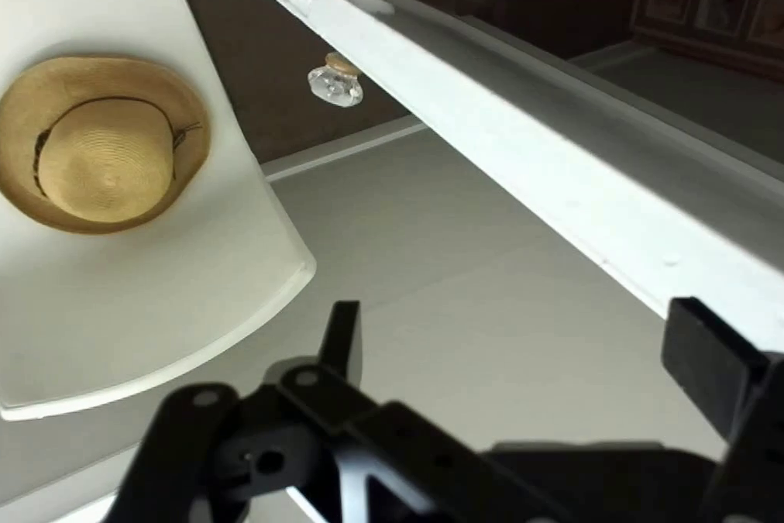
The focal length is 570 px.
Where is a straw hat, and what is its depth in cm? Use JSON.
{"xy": [100, 118], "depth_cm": 77.7}
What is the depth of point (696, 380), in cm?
14.3
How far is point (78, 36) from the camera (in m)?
0.774
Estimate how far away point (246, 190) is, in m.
0.954
